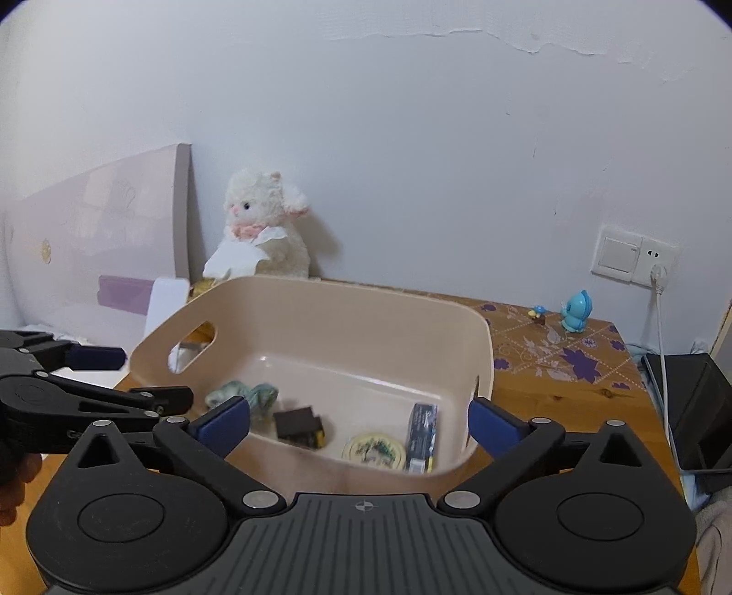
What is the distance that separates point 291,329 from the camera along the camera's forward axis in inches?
15.98

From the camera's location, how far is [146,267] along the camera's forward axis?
0.657m

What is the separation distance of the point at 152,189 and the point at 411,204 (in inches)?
21.41

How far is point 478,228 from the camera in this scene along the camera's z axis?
53.0 centimetres

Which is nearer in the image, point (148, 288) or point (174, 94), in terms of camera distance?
point (174, 94)

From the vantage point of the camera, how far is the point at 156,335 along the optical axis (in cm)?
28.9

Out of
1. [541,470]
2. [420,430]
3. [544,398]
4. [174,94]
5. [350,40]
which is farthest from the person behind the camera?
[174,94]

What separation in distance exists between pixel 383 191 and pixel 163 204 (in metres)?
0.454

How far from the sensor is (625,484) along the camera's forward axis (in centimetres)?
5.0

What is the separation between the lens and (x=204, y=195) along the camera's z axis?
2.096 feet

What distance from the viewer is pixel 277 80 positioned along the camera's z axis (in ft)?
1.576

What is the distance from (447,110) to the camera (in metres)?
0.445

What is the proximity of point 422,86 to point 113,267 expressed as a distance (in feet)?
2.657

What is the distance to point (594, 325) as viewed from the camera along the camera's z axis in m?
0.517

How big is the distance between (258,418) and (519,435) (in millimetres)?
284

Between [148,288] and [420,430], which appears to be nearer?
[420,430]

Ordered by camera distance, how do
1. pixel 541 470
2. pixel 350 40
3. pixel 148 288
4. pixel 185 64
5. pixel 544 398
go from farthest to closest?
1. pixel 148 288
2. pixel 185 64
3. pixel 350 40
4. pixel 544 398
5. pixel 541 470

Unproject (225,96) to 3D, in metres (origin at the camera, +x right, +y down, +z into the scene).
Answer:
(-0.266, -0.434, 0.513)

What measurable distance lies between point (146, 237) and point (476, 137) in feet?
2.251

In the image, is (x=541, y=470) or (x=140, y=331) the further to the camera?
(x=140, y=331)

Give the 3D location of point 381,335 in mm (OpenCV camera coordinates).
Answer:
(19, 15, 373)

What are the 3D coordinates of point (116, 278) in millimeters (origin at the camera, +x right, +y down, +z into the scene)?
(-636, -111, 706)

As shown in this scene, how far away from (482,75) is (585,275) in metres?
0.375
